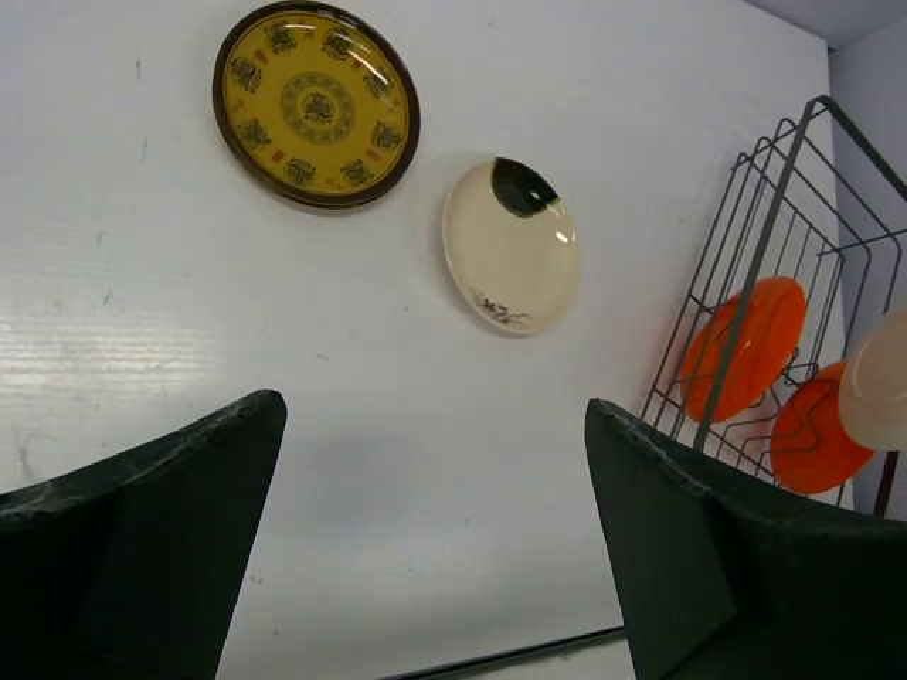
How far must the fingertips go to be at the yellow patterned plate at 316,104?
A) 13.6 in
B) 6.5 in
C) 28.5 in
A
